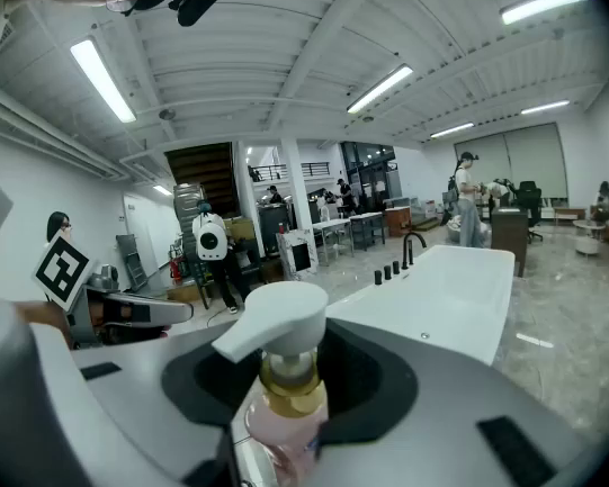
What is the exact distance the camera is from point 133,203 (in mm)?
2962

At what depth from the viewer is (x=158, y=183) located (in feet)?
10.95

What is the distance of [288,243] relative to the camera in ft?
8.66

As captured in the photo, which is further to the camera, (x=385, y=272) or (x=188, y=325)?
(x=188, y=325)

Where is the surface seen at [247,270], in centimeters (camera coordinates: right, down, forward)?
(-88.5, 42.7, 253.2)

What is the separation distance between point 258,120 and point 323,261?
3.03 m

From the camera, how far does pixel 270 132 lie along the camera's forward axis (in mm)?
2773

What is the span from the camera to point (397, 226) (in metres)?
4.30

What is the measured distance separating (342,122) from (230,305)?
4.10 meters

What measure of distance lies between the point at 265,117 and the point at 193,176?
1968mm

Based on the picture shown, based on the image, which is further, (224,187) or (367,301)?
(224,187)

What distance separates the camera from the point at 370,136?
400.2 centimetres

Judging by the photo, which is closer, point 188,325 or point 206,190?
point 188,325

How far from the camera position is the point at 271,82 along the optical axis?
66.79 inches

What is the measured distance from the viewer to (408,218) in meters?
4.35

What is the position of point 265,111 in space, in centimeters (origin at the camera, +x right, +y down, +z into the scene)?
(-63.0, -223.1, 236.5)

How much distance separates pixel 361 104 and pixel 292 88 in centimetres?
109.7
